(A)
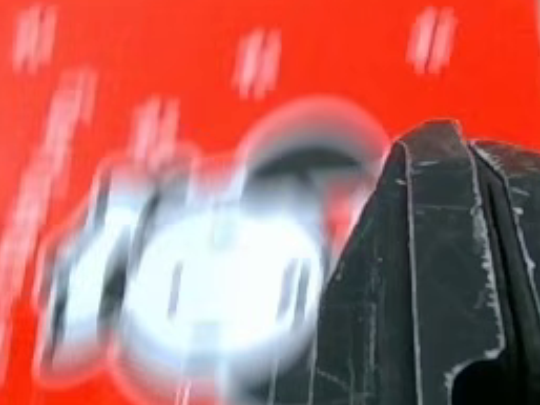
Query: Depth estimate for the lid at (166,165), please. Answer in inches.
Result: ~7.1 inches
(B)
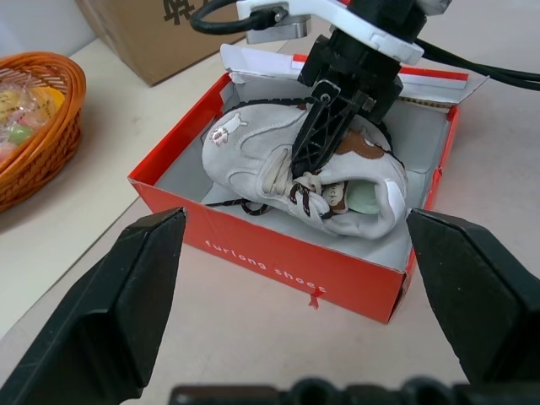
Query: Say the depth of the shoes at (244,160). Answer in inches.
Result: ~9.7 inches
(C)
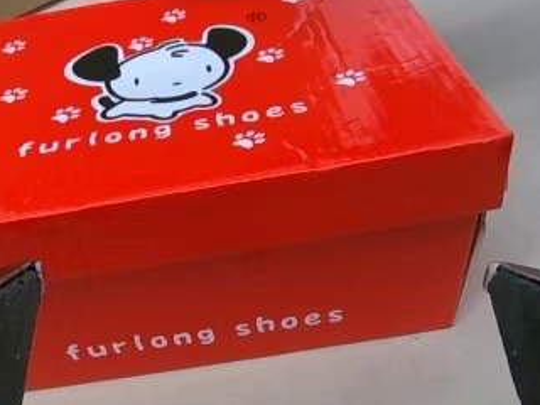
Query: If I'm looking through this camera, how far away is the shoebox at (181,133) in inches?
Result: ~8.4 inches
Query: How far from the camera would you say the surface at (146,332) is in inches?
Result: ~9.2 inches
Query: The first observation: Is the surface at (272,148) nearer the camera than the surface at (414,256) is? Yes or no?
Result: No
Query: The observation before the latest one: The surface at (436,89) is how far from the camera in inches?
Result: ~9.7 inches
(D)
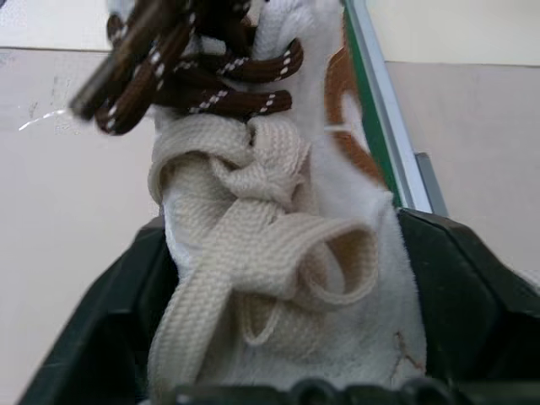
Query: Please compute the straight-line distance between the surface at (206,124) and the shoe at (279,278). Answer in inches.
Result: ~1.3 inches
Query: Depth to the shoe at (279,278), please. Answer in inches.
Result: ~2.2 inches
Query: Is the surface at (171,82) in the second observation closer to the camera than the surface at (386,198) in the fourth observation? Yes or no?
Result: No
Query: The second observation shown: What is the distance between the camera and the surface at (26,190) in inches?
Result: ~14.3 inches
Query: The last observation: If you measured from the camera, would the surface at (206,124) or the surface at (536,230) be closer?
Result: The surface at (206,124)
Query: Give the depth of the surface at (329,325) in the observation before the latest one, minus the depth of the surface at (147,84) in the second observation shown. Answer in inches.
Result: -9.0 inches
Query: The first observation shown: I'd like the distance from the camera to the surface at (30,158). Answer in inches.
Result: ~7.6 inches
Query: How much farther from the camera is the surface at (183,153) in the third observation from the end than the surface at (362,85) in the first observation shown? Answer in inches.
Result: 3.9 inches
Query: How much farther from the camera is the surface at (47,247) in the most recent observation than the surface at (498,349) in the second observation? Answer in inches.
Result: 5.3 inches
